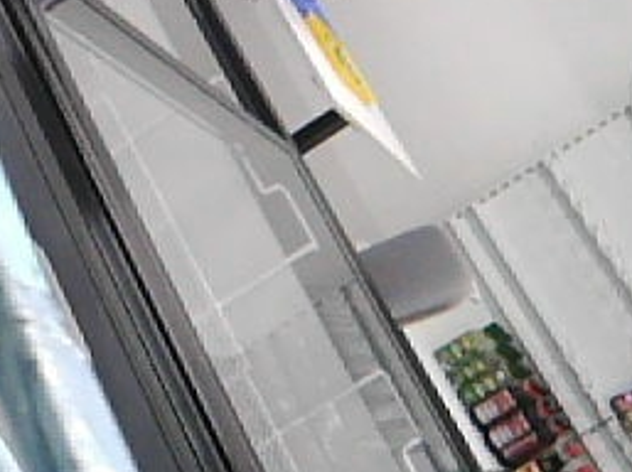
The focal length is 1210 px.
Q1. Between pixel x=60, y=338 and pixel x=109, y=217, which is at greater depth?
Options: pixel x=109, y=217 | pixel x=60, y=338
A1. pixel x=109, y=217

Q2. Find the distance between pixel x=212, y=411 and the camera.
Options: 94.6 centimetres | 44.0 centimetres
A2. 94.6 centimetres

Q3. depth of pixel x=99, y=320
Options: 89.9 centimetres | 53.9 centimetres | 19.4 centimetres | 32.3 centimetres
A3. 89.9 centimetres

Q4. Seen from the camera, which is farther off, pixel x=148, y=394 or pixel x=114, y=178?
Options: pixel x=114, y=178 | pixel x=148, y=394
A4. pixel x=114, y=178

